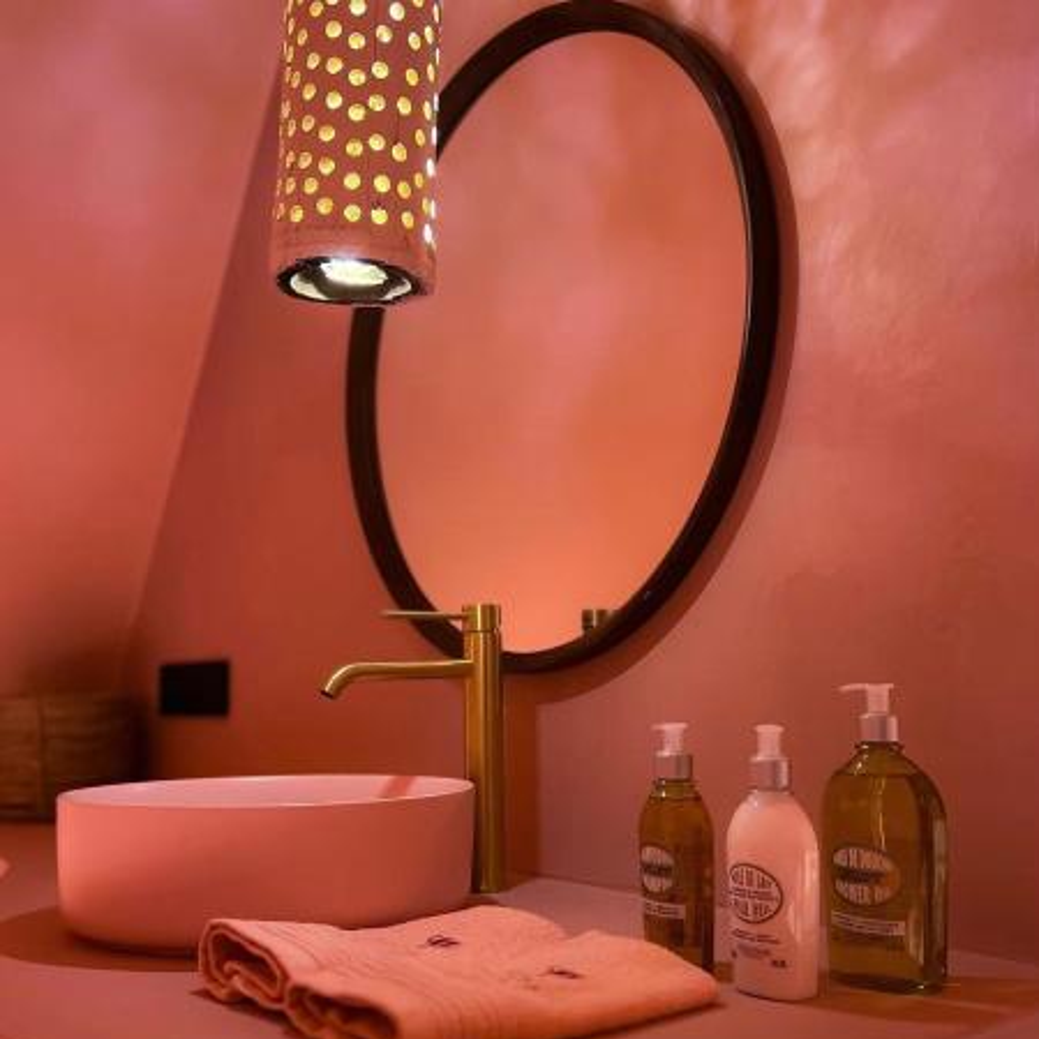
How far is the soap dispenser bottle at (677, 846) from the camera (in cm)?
91.6
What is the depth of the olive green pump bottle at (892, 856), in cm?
82.8
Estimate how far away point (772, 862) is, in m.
0.814
